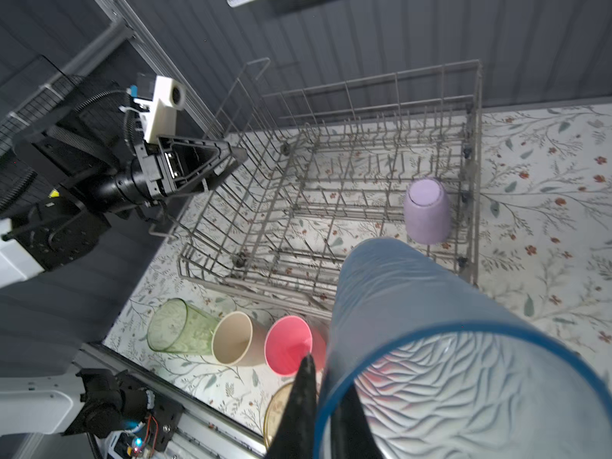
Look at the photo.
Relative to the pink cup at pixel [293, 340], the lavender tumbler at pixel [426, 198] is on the right in the image.
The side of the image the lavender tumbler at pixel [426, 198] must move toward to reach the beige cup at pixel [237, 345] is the left.
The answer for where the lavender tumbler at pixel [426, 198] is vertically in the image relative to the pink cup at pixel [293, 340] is up.
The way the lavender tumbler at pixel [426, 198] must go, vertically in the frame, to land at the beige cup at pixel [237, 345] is down.
